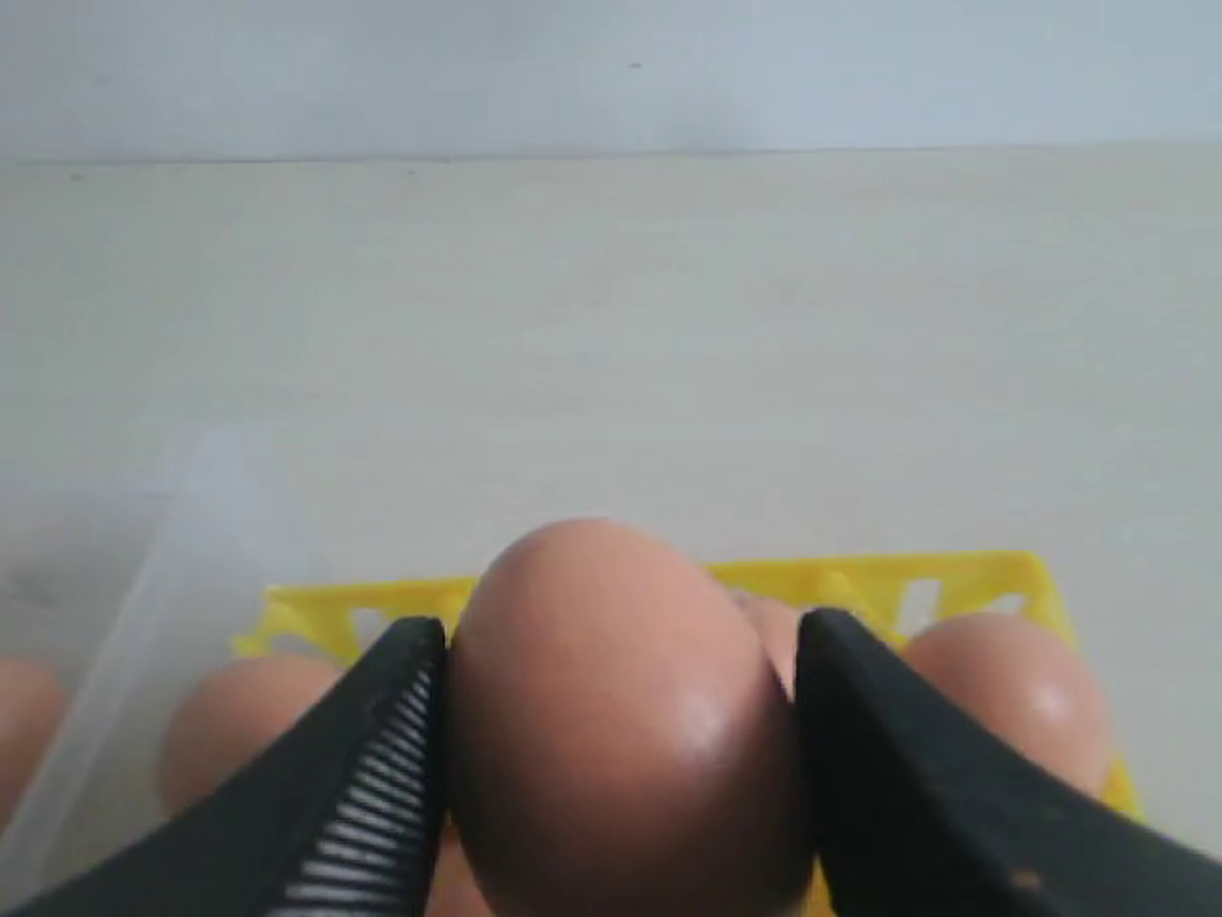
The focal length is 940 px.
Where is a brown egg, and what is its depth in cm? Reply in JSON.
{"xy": [625, 772], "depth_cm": 8.9}
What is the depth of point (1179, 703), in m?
0.237
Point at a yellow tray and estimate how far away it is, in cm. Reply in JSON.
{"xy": [867, 583], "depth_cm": 22.2}
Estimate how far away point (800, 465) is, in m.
0.296
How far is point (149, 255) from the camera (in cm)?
40.4
